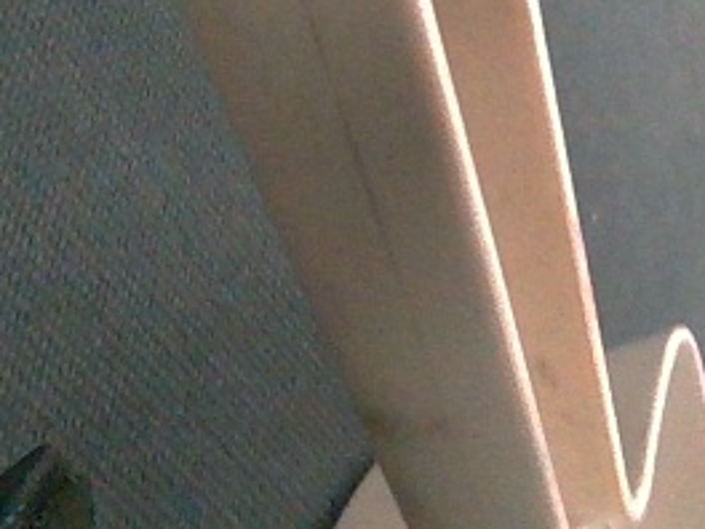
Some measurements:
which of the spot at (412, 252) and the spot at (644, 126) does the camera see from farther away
The spot at (644, 126).
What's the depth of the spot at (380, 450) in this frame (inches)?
~3.8 inches.
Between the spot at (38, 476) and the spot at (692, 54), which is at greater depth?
The spot at (692, 54).
